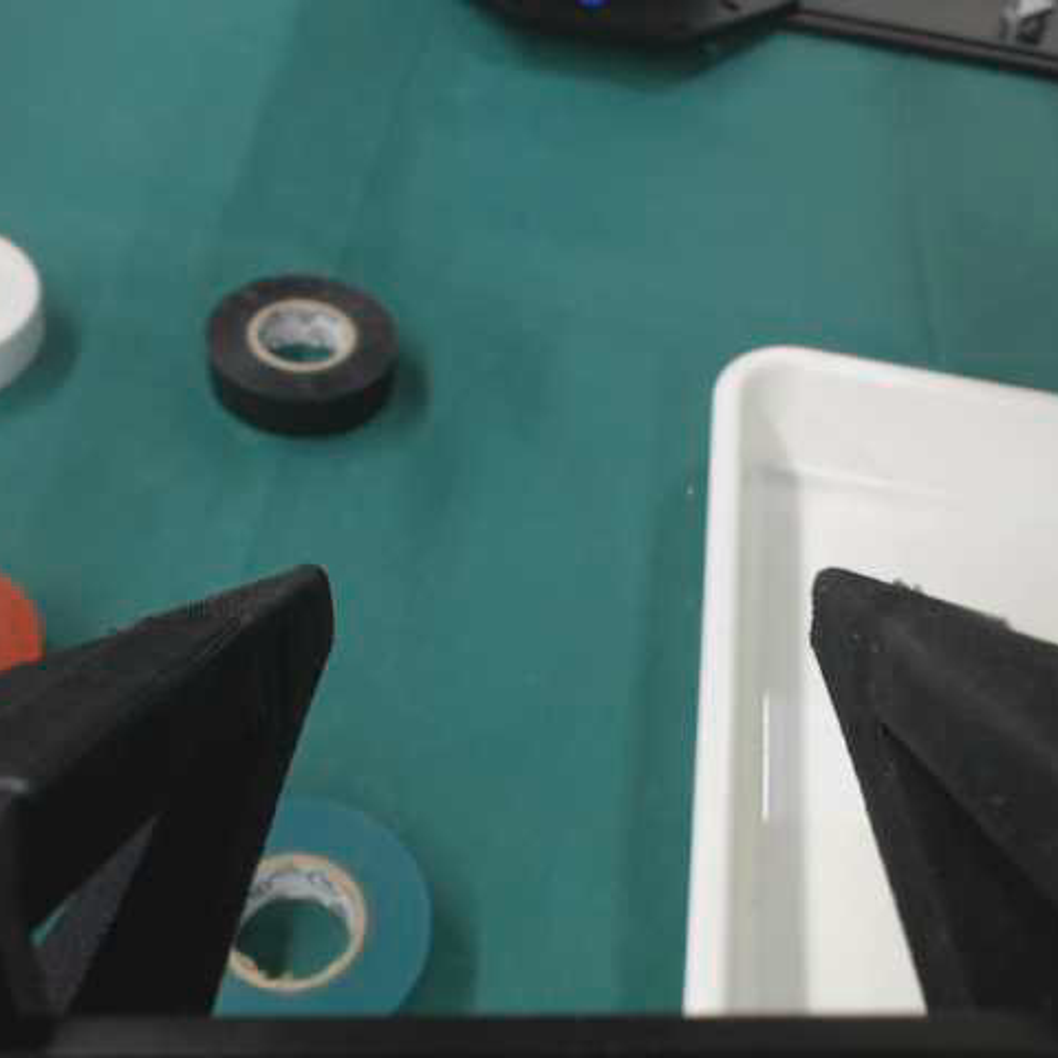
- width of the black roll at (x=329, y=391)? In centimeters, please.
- About 6 centimeters.
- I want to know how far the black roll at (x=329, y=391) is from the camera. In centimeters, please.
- About 48 centimeters.
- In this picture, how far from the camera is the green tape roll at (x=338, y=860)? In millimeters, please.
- About 371 millimeters.
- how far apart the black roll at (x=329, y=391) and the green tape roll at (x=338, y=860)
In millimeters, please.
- About 174 millimeters.
